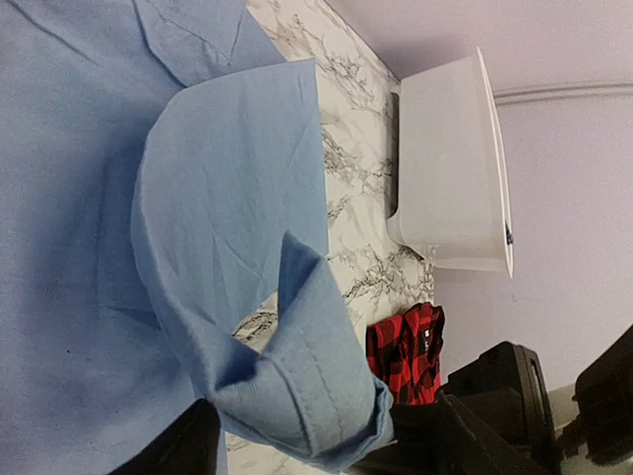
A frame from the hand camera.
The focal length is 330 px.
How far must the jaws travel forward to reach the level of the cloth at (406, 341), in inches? roughly 11in
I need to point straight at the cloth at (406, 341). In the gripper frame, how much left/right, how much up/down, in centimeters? right by 11cm, then down by 22cm
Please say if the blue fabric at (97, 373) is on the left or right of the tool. left
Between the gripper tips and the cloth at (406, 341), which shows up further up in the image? the cloth at (406, 341)
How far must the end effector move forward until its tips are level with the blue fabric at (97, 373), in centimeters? roughly 4cm
